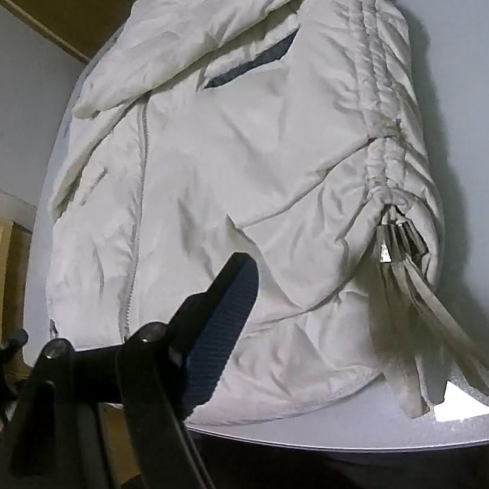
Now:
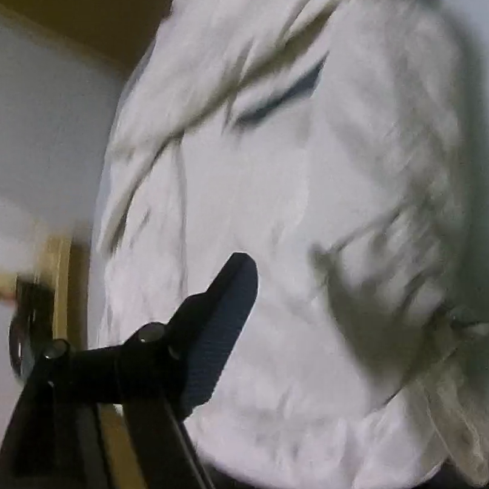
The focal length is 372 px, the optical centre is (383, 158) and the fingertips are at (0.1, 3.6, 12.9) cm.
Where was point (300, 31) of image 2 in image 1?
[280, 7]
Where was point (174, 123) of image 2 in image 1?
[149, 83]
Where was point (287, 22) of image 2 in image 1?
out of view
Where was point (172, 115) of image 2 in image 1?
[149, 76]
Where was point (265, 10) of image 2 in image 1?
out of view
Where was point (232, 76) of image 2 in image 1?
[212, 41]
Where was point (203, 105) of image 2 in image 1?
[180, 67]
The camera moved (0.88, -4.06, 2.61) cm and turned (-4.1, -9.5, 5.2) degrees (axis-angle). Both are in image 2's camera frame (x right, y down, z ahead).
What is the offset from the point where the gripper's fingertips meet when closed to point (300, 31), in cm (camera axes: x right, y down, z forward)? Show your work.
In image 1: (280, 7)
Lens distortion: too large to triangulate
Depth ~ 21.3 cm
Right of the camera ~ -5.0 cm
Down from the camera ~ -7.7 cm
Offset = (right, down, depth) - fingertips = (-5.0, -7.7, 21.3) - (0.1, 3.6, 12.9) = (-5.1, -11.3, 8.4) cm
Between the fingers? no
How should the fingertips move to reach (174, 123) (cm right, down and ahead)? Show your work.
In image 1: (149, 83)
Lens distortion: too large to triangulate
Depth ~ 28.9 cm
Right of the camera ~ -18.4 cm
Down from the camera ~ -3.1 cm
Offset = (right, down, depth) - fingertips = (-18.4, -3.1, 28.9) - (0.1, 3.6, 12.9) = (-18.5, -6.7, 16.0) cm
Between the fingers? no
